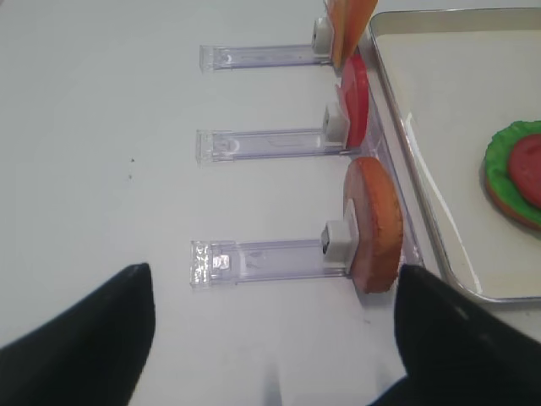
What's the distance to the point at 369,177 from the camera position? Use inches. 10.1 inches.
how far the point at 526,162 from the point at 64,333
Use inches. 14.2 inches.
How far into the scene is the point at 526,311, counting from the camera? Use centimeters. 29.4 centimeters.
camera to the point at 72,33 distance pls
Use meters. 0.490 meters.
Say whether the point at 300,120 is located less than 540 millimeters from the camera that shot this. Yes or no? Yes.
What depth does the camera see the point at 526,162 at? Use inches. 13.4 inches.
